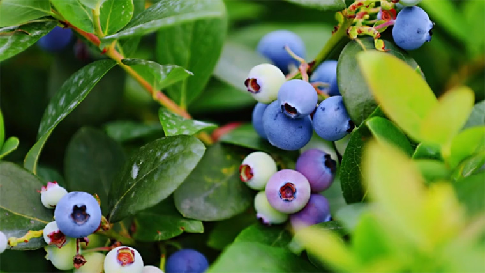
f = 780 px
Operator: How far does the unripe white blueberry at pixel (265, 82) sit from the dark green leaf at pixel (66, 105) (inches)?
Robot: 2.2 inches
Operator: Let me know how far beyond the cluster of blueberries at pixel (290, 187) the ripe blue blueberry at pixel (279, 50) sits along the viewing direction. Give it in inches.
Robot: 2.0 inches
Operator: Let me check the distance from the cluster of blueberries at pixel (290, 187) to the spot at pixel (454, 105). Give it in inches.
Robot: 2.5 inches
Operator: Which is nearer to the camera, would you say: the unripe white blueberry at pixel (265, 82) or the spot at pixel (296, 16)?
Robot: the unripe white blueberry at pixel (265, 82)
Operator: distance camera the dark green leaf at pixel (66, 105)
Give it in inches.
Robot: 8.6 inches
